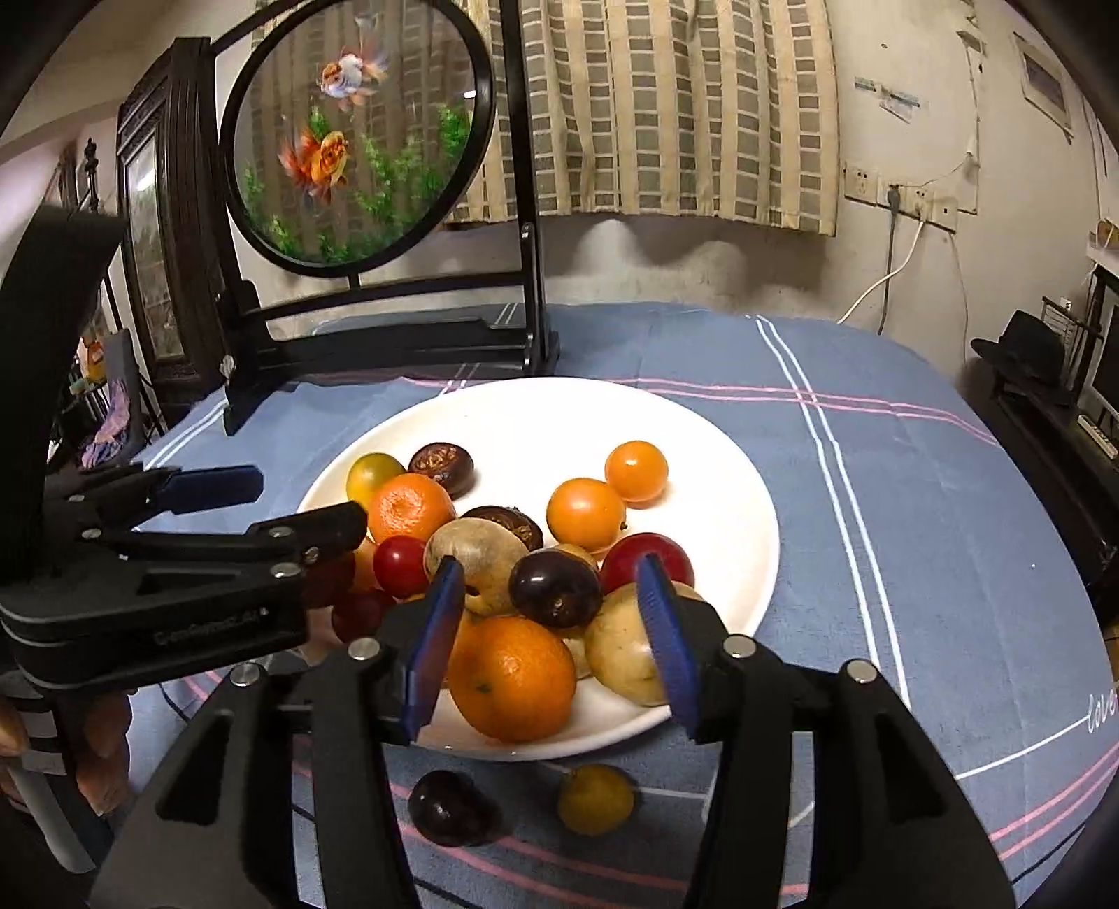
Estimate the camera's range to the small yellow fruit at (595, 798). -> 0.109 m.
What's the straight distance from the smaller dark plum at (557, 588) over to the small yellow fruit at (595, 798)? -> 0.076 m.
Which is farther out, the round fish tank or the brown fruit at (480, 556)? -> The round fish tank.
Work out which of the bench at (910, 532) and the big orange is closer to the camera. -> The big orange.
